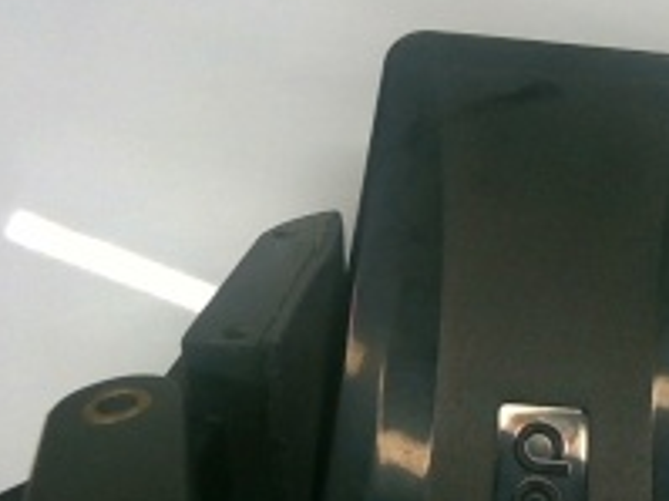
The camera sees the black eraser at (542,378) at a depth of 74 mm.
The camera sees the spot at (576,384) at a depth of 73 mm.
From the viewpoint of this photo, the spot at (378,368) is 79 mm away.
